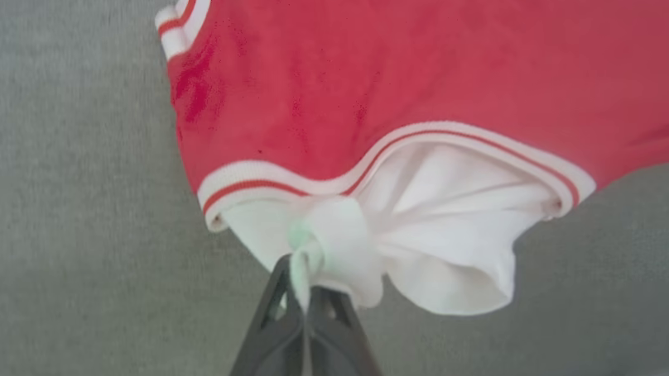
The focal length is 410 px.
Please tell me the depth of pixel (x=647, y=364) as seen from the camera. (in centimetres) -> From the viewpoint of this photo, pixel (x=647, y=364) is 24.1 cm away.
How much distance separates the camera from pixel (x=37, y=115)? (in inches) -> Looking through the camera, pixel (x=37, y=115) is about 7.2 in away.
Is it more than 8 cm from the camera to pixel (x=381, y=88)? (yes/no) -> Yes
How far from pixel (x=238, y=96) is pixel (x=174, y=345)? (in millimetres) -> Pixel (x=174, y=345) and pixel (x=238, y=96) are 121 mm apart.
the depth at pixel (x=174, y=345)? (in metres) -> Pixel (x=174, y=345) has a depth from the camera of 0.183 m.
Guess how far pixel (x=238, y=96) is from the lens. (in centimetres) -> The distance from the camera to pixel (x=238, y=96) is 18.4 cm.
